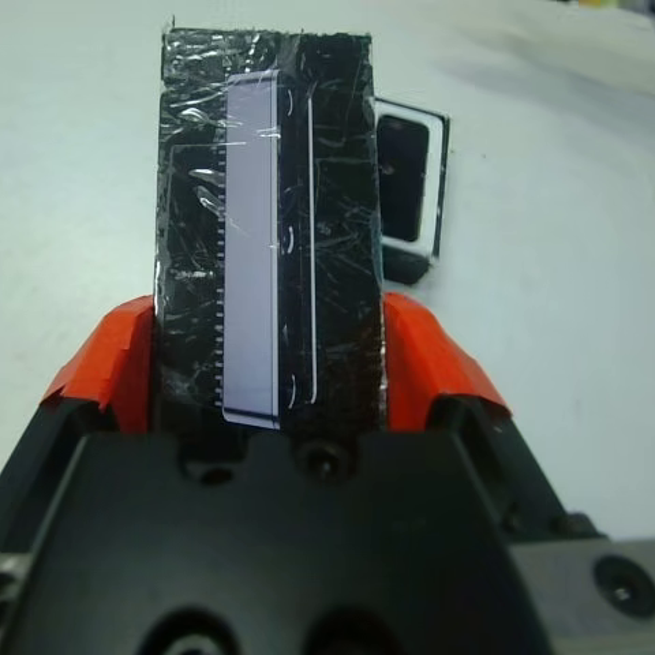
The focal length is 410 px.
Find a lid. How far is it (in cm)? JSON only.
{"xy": [269, 205], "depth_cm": 11.5}
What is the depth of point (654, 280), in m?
0.218
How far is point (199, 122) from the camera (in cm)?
12.0
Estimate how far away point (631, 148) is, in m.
0.270
